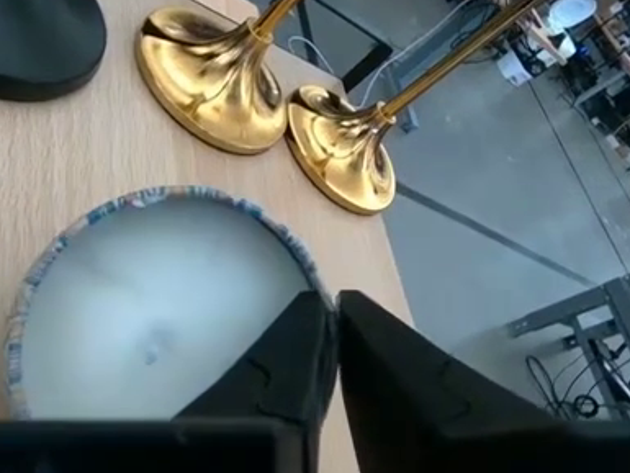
Prompt: Quick one: depth of pixel 488,228? [inches] A rough figure will do. Digits only.
Response: 117

Prompt: Depth-wise, pixel 172,393 or pixel 61,195: which comes first?
Response: pixel 172,393

Prompt: Which one is more in the foreground, pixel 59,328 or pixel 120,172?
Response: pixel 59,328

Prompt: Is the distance from the camera to pixel 344,334 smaller than the distance from the camera to pixel 282,398? Return a boolean.
Response: false

